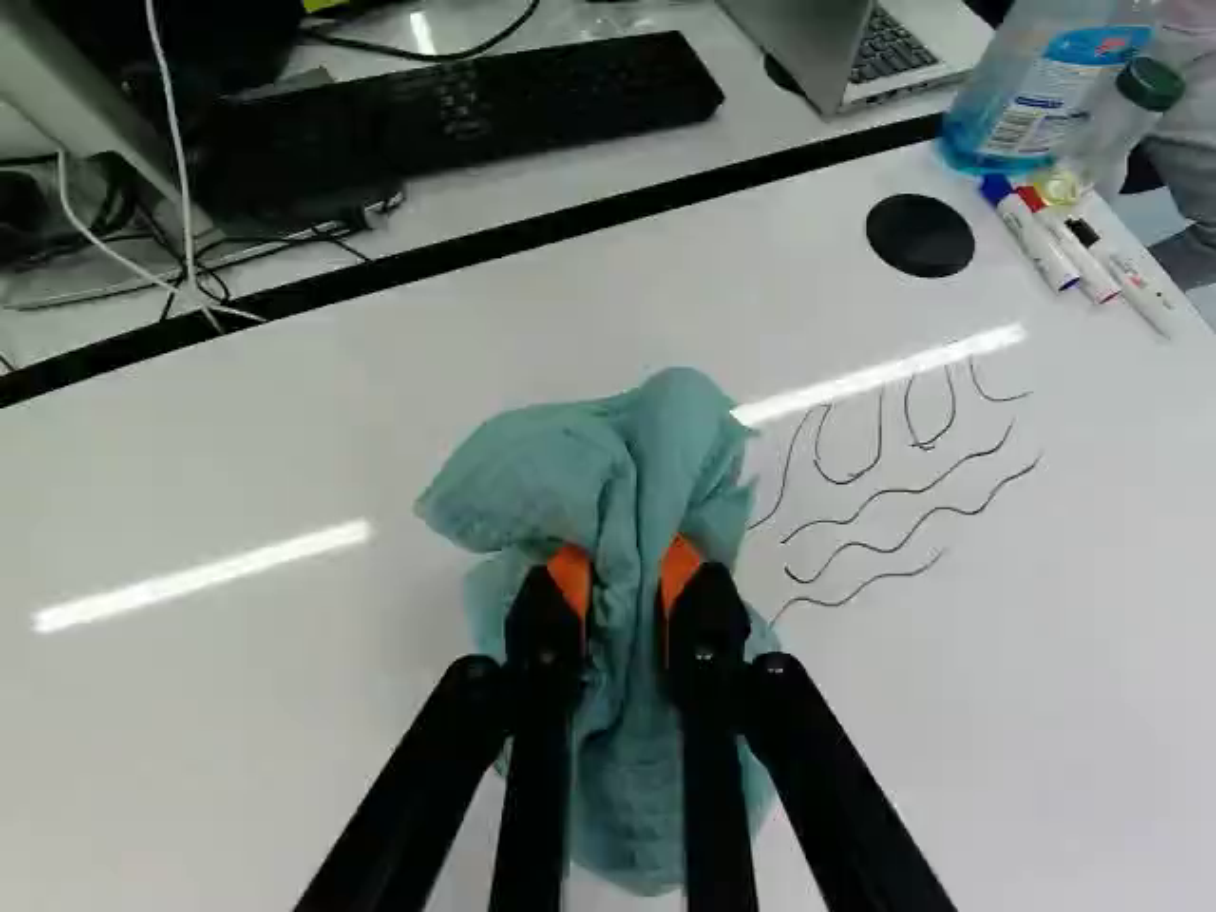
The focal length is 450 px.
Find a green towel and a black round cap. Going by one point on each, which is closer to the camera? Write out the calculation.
Green towel: pixel (618, 474), depth: about 15.5 cm
Black round cap: pixel (918, 236), depth: about 37.5 cm
Depths: 15.5 < 37.5
Closer: green towel
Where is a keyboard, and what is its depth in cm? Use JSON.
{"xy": [888, 52], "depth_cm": 42.0}
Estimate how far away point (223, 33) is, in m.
0.40
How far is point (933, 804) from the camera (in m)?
0.25
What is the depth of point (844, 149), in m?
0.41
